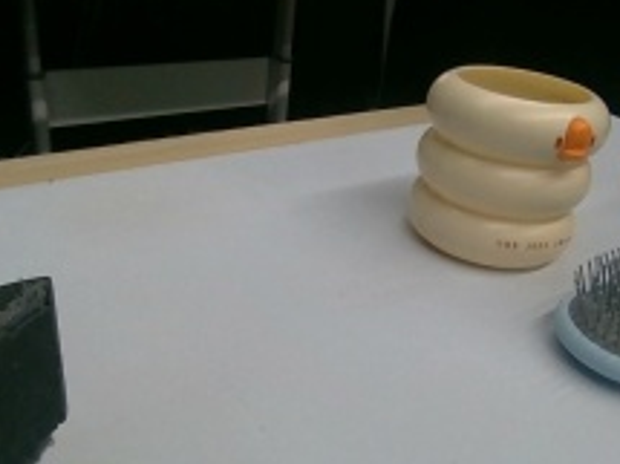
* **range to the spot at pixel (333, 252):** 37.0 cm.
* **depth offset the spot at pixel (235, 64) relative to the spot at pixel (128, 393):** 162.1 cm.
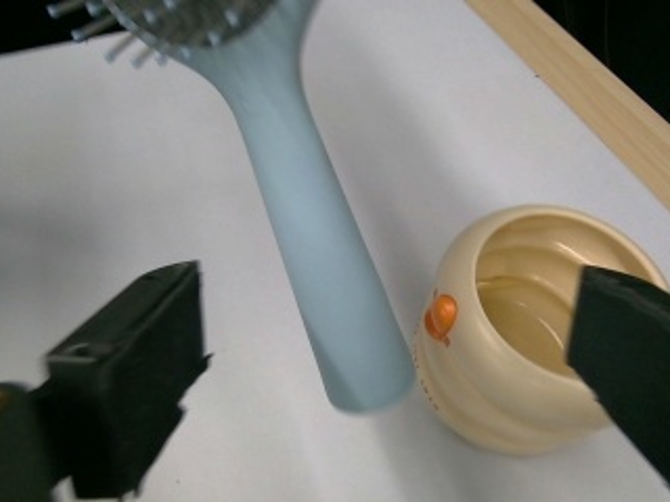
* **range to the spot at pixel (583, 360):** 9.1 cm.
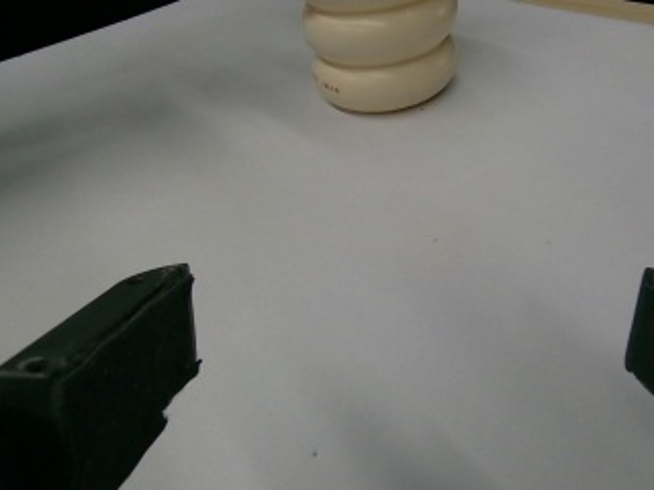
* **range to the spot at pixel (266, 215):** 25.0 cm.
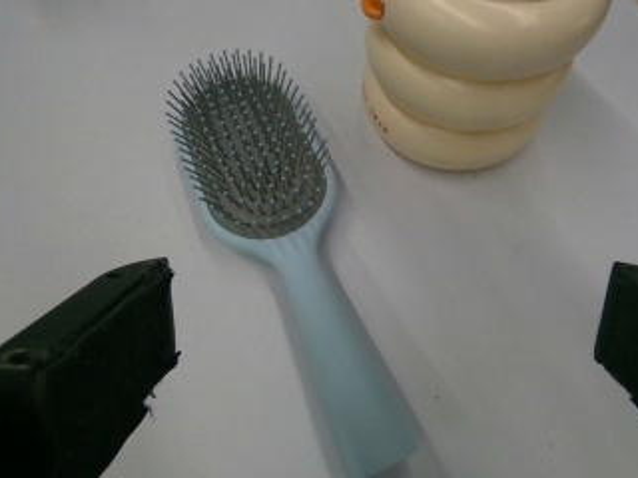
* **range to the spot at pixel (194, 34):** 29.9 cm.
